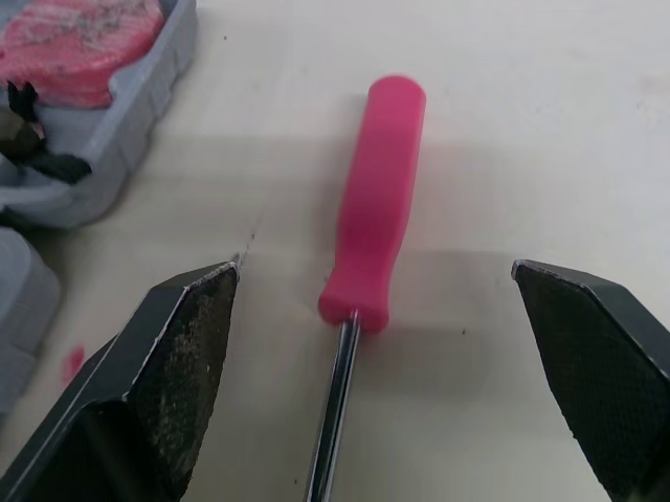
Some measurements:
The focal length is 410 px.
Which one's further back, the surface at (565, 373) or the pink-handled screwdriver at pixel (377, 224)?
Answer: The pink-handled screwdriver at pixel (377, 224)
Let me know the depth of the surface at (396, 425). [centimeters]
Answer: Around 9.5 centimeters
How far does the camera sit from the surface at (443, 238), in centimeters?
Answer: Around 12.2 centimeters
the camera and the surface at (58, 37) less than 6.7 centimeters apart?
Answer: No
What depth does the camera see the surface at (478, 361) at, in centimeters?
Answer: Around 10.3 centimeters
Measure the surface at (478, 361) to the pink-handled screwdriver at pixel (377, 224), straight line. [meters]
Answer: Around 0.043 meters
